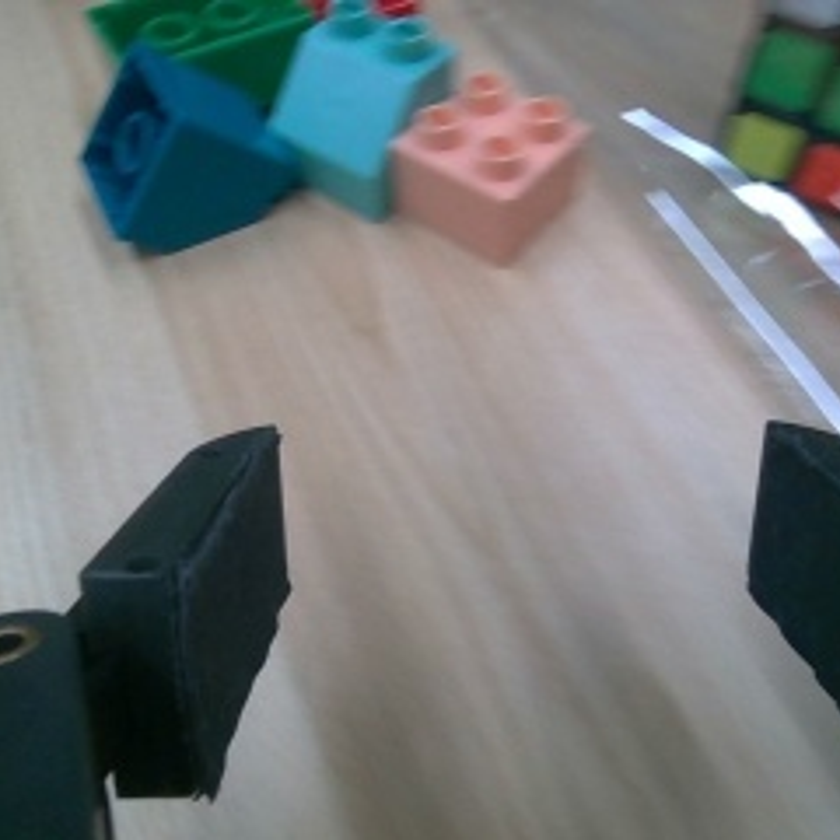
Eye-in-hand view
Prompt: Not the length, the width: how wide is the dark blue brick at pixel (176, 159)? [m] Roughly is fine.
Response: 0.04

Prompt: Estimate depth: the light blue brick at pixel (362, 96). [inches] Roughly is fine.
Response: 7

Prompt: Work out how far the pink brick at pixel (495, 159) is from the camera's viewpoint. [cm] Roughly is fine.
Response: 16

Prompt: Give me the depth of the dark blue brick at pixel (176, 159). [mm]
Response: 155

